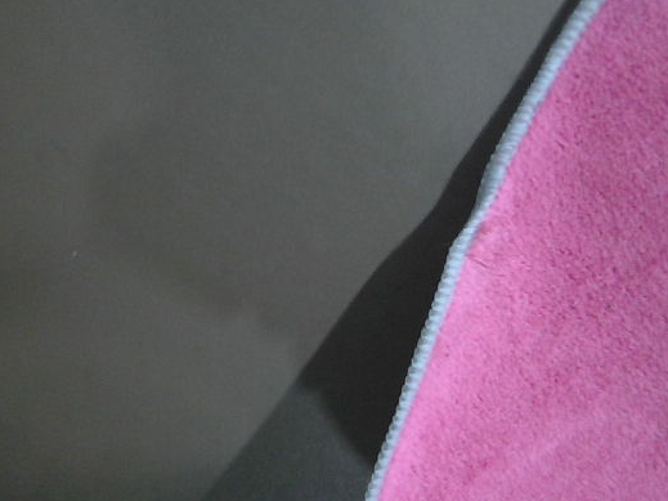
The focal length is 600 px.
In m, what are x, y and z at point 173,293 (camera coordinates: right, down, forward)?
(-0.056, 0.015, 0.207)

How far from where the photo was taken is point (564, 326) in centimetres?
20.5

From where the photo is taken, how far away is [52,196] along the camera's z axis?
204mm

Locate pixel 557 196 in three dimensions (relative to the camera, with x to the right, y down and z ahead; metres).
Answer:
(0.074, -0.018, 0.202)

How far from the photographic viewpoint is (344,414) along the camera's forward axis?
0.212m

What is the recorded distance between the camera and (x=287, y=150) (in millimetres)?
203

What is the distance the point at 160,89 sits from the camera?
0.658 ft

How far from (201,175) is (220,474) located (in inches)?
4.21

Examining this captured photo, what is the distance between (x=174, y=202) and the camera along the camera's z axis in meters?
0.204

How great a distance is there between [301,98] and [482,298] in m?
0.090

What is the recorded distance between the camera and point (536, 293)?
0.203m

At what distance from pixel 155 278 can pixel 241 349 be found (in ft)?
0.128

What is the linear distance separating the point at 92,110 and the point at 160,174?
0.103 ft

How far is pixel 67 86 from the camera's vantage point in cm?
20.0

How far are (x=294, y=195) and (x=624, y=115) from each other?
112mm

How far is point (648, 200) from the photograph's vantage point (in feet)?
0.662

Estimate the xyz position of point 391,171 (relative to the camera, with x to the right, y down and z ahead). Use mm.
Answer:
(20, -27, 204)

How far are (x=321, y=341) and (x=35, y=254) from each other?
0.342ft
